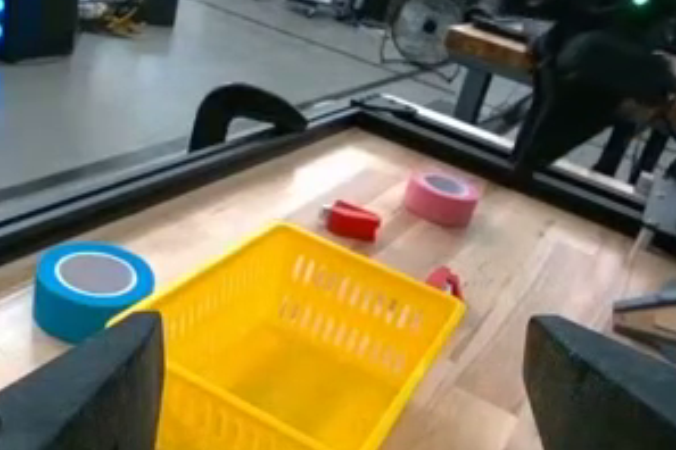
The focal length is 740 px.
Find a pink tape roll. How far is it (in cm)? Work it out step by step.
Pixel: (442, 196)
Edges: (407, 184), (473, 210)
Span in pixels = sqrt((473 - 407)**2 + (210 - 184)**2) = 71 px
Real span ~ 5.9 cm
Depth = focal length * real span / span in pixels = 740 * 5.9 / 71 = 61.5 cm
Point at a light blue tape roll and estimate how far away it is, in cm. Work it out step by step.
Pixel: (92, 276)
Edges: (35, 318), (129, 250)
Span in pixels = sqrt((129 - 35)**2 + (318 - 250)**2) = 116 px
Real span ~ 6.0 cm
Depth = focal length * real span / span in pixels = 740 * 6.0 / 116 = 38.3 cm
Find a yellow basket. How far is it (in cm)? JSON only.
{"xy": [306, 330], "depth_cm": 40.7}
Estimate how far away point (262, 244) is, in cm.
38.5
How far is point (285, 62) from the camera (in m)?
4.173
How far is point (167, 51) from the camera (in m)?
3.915
